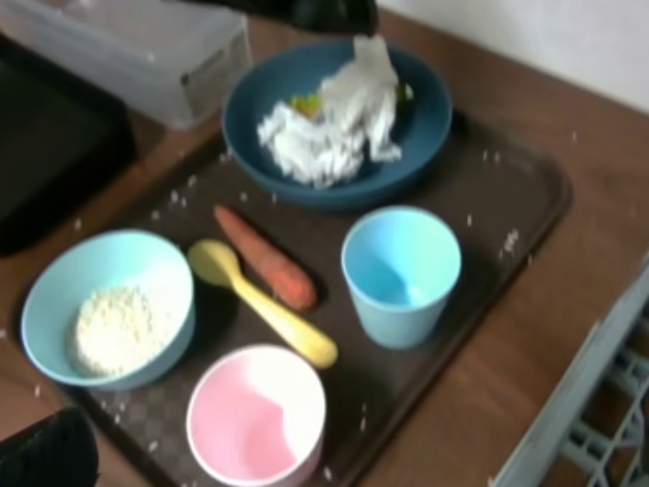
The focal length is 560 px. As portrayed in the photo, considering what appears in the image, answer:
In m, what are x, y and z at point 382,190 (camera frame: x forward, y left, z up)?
(0.444, -0.047, 0.042)

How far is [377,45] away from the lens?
0.51m

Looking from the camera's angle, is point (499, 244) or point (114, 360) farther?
point (499, 244)

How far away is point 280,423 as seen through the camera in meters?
0.37

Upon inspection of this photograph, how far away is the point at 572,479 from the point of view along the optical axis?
34.1 cm

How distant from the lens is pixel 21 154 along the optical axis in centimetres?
56.2

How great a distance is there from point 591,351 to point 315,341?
188 millimetres

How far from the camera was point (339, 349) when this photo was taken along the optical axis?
0.41 meters

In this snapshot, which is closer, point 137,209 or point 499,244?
point 499,244

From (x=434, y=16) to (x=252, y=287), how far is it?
1.261ft

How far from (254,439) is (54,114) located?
1.360 feet

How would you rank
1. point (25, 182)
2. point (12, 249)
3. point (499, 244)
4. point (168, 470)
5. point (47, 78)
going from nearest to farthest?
point (168, 470)
point (499, 244)
point (12, 249)
point (25, 182)
point (47, 78)

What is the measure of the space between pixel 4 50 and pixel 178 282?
1.275ft

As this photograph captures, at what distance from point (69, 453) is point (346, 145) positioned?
1.328ft

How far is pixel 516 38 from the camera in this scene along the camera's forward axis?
22.49 inches

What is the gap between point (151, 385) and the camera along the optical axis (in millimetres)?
412

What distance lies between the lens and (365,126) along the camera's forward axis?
49.3 centimetres

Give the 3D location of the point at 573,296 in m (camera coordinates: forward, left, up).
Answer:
(0.424, -0.194, -0.041)

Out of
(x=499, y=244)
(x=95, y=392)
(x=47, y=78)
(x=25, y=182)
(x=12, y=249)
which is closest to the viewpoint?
(x=95, y=392)

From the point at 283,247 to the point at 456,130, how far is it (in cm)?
20.2

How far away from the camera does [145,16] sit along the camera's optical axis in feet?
2.23

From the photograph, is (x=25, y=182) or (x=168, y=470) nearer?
(x=168, y=470)

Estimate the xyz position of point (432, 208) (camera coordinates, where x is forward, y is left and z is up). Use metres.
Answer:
(0.481, -0.094, 0.031)
